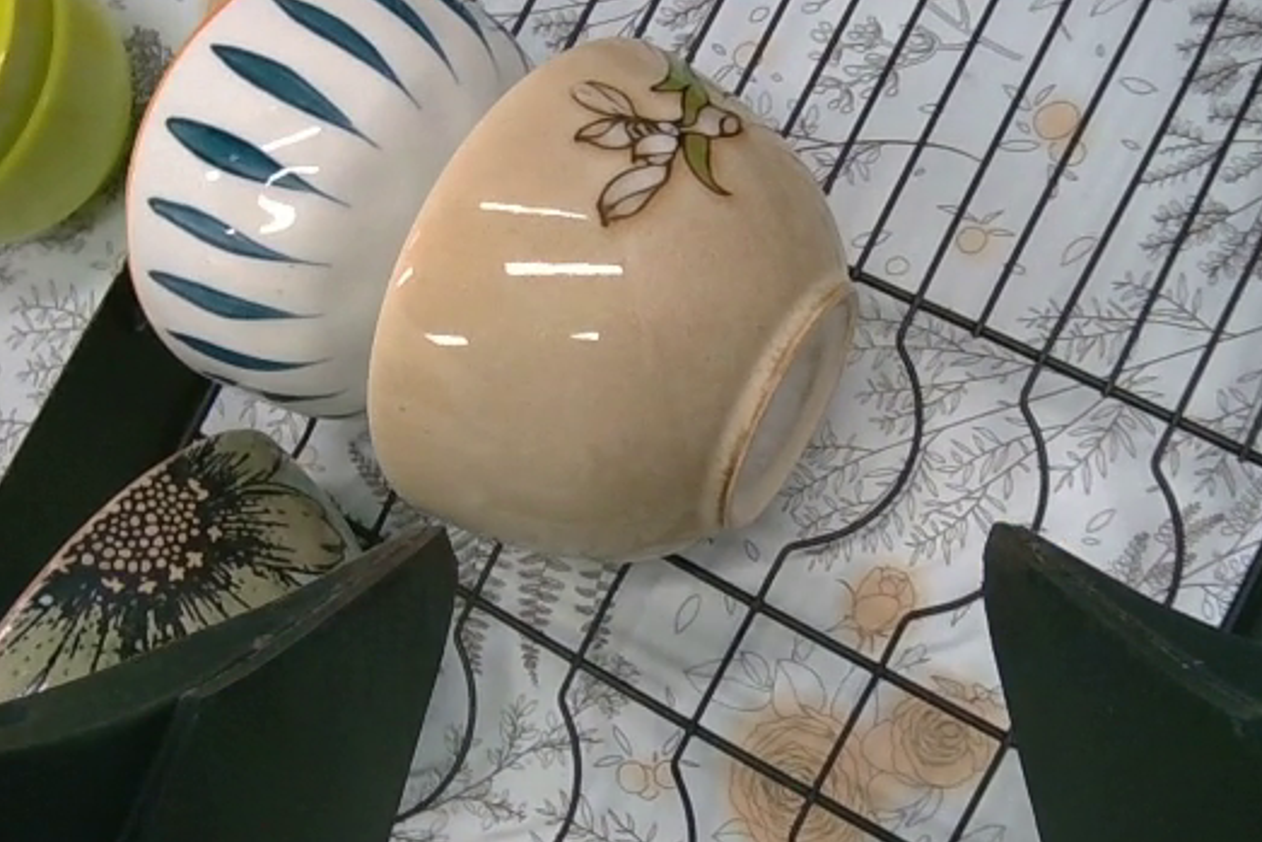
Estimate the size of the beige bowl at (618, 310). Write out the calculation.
Actual span ≈ 9.9 cm
Edge pixels: (515, 544), (722, 95)
Span in pixels = √((722 − 515)² + (544 − 95)²) = 494 px
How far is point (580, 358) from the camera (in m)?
0.164
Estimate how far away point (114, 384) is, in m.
0.250
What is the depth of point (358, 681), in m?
0.111
